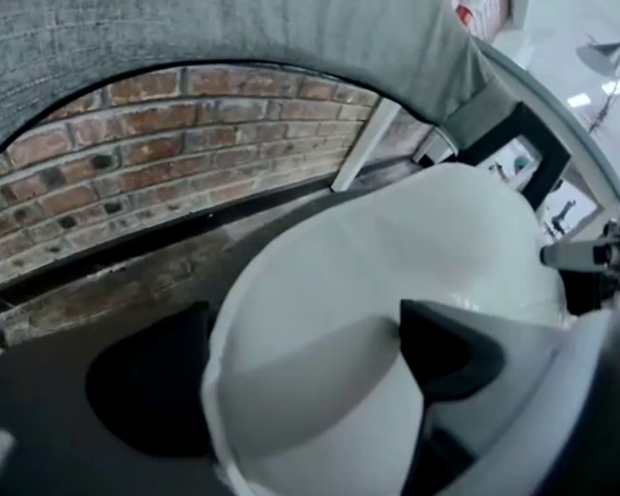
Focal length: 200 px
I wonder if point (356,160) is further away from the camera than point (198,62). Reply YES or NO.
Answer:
YES
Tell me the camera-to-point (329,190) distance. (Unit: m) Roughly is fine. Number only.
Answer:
0.87
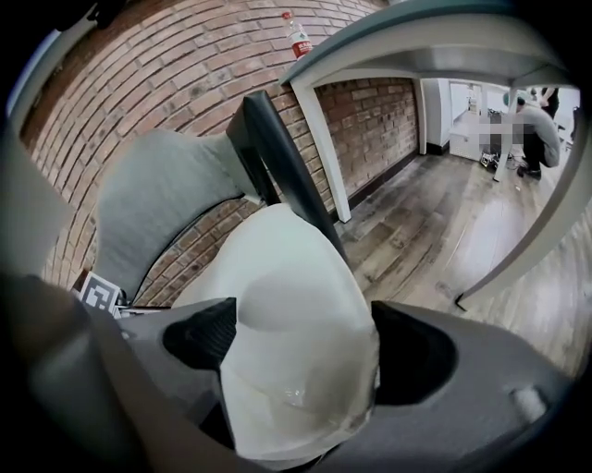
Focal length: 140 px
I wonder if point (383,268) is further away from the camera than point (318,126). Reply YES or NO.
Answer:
YES
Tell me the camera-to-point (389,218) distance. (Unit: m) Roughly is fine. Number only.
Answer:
0.69
